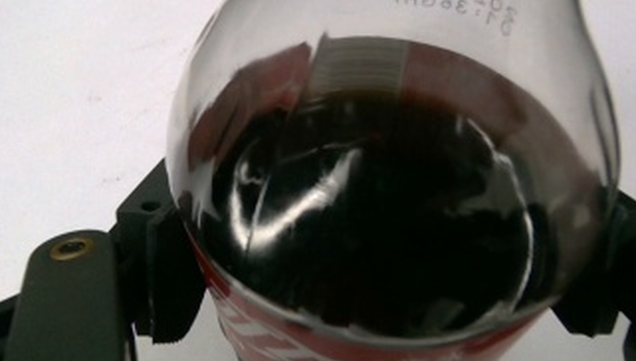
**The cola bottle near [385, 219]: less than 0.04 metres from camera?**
No.

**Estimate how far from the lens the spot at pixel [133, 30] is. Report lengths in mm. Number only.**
285

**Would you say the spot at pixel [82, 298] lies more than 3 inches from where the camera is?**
No.

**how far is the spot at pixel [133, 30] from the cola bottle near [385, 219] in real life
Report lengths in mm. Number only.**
277

